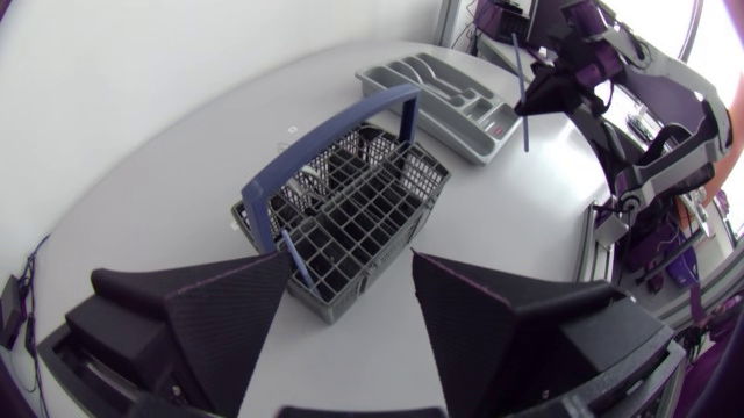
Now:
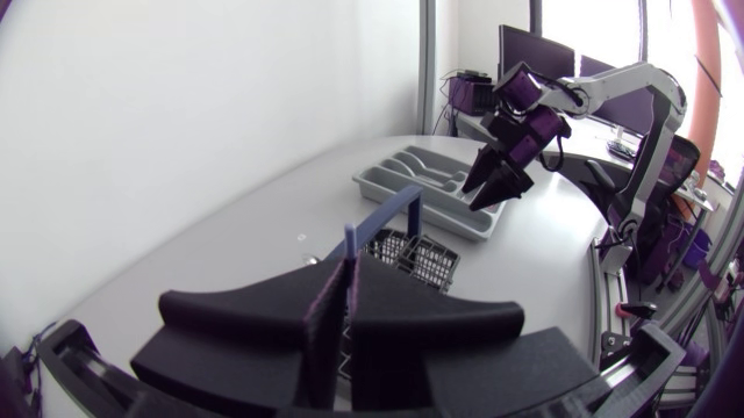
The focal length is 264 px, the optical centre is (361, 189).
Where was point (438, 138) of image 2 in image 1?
[456, 53]
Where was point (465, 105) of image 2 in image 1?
[490, 28]
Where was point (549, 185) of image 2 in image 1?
[560, 131]
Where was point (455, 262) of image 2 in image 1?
[444, 179]
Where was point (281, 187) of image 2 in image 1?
[280, 78]
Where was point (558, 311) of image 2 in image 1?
[541, 264]
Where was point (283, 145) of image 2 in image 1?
[287, 36]
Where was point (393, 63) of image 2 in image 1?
out of view
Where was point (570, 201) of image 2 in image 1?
[577, 156]
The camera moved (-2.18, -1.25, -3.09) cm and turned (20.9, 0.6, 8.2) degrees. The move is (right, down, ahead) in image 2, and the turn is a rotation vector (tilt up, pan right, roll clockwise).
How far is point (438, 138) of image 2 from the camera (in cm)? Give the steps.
In image 1: (456, 53)
Lens distortion: too large to triangulate
Depth ≈ 105.9 cm
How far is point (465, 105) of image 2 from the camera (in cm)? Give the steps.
In image 1: (490, 28)
Lens distortion: too large to triangulate
Depth ≈ 137.8 cm
